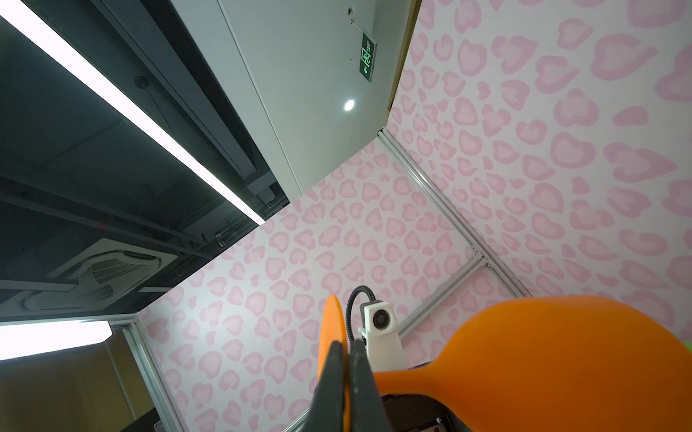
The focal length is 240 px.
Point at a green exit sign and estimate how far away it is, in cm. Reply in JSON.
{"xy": [368, 45], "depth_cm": 182.5}
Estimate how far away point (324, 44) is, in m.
1.807
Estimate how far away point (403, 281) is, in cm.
80.9
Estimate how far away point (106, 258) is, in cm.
212.2
